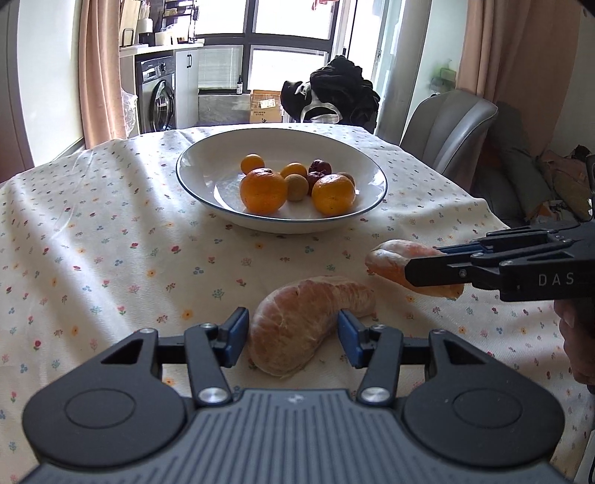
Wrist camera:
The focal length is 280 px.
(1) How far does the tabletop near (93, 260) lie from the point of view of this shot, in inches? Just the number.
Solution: 7.2
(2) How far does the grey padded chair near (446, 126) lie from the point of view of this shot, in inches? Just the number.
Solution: 37.1
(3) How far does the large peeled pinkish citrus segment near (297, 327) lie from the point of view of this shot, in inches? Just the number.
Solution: 5.8
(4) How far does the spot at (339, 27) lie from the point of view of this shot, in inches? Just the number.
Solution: 74.9
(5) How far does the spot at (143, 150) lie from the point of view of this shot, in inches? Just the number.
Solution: 12.9
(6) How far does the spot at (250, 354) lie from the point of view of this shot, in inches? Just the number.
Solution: 5.4
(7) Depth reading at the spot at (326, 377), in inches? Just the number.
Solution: 5.7
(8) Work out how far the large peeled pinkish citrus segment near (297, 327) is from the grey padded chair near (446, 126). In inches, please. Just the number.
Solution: 45.4
